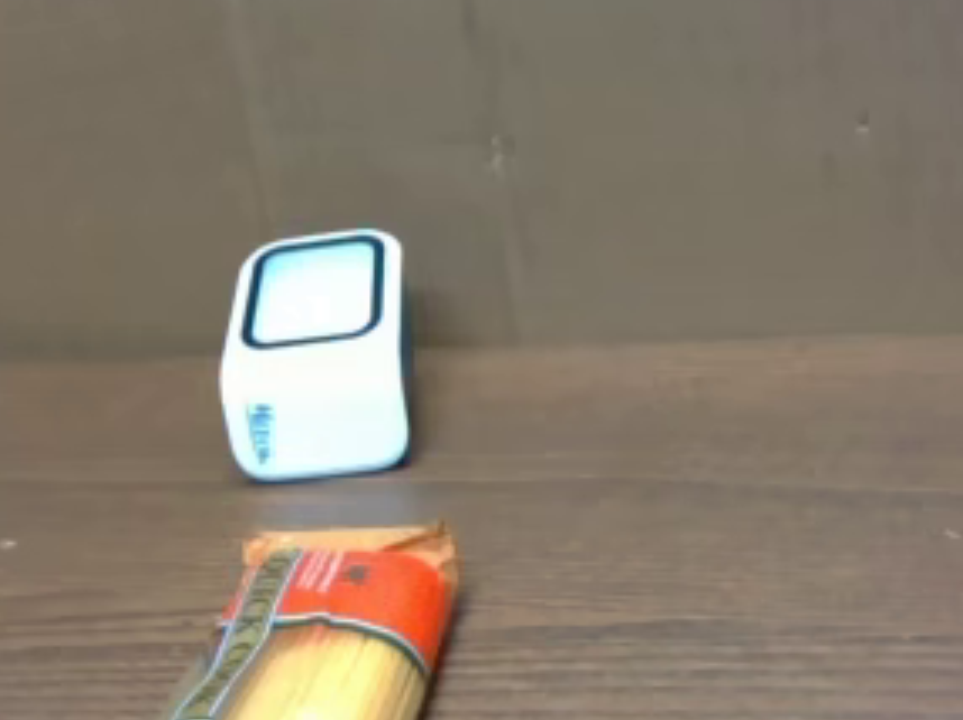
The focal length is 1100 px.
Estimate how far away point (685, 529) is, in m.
0.458
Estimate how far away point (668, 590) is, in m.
0.422
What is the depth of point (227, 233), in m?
0.700
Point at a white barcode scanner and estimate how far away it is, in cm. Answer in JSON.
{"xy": [314, 358], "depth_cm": 53.1}
